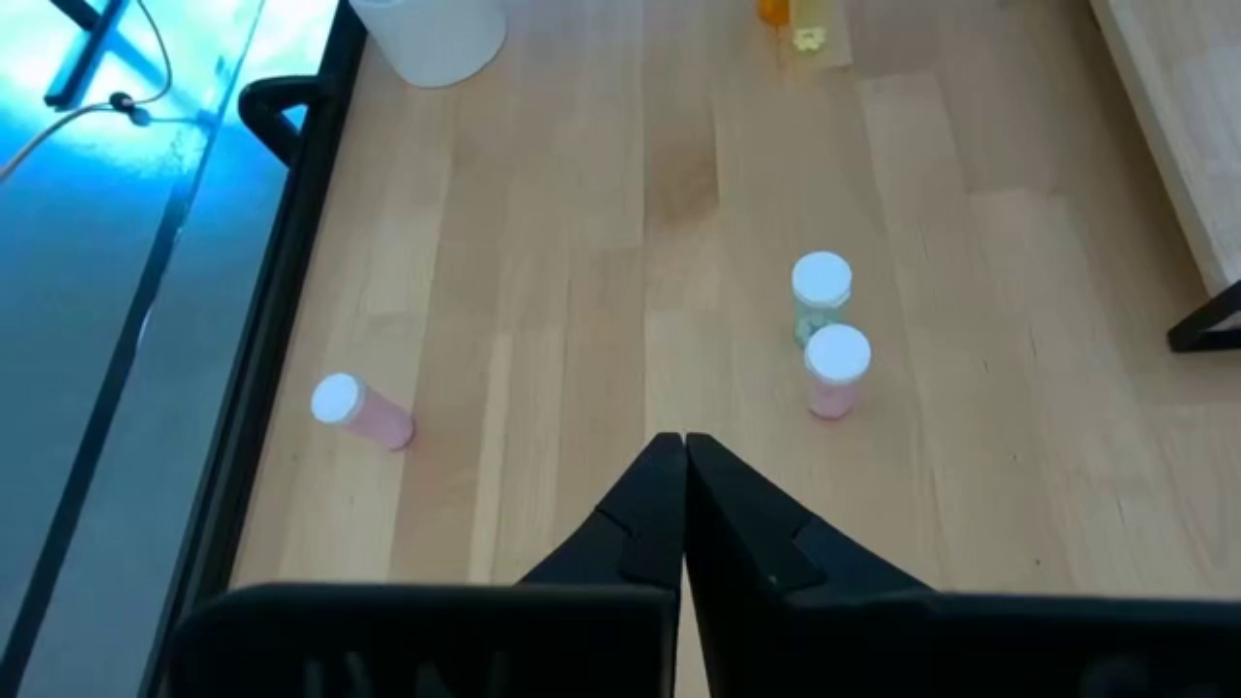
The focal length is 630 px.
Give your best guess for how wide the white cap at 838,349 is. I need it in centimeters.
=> Approximately 2.7 cm.
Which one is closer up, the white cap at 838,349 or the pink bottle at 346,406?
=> The white cap.
